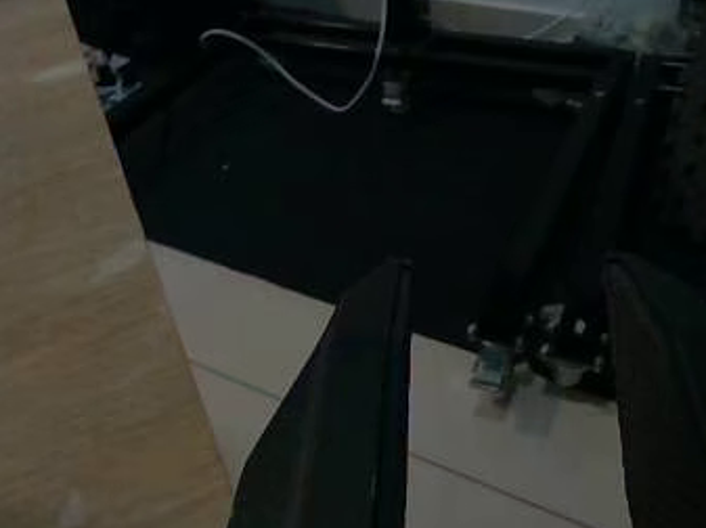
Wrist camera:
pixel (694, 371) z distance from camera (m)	0.080
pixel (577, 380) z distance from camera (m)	1.021
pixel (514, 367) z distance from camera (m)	1.052
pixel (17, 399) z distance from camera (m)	0.286
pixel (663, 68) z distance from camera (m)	1.343
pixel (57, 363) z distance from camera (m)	0.297
